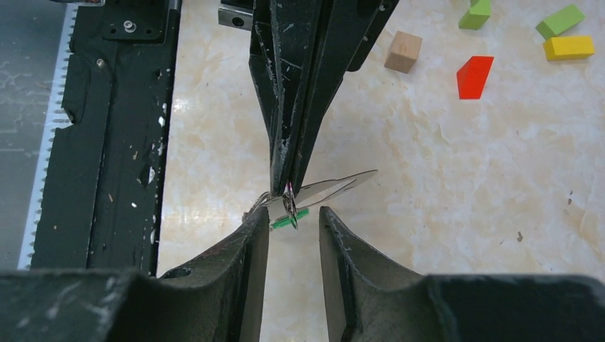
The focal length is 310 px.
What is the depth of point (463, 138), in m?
0.351
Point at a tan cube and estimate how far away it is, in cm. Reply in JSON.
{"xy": [404, 50], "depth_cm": 34.0}
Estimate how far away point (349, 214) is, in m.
0.328
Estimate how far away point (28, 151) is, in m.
0.325
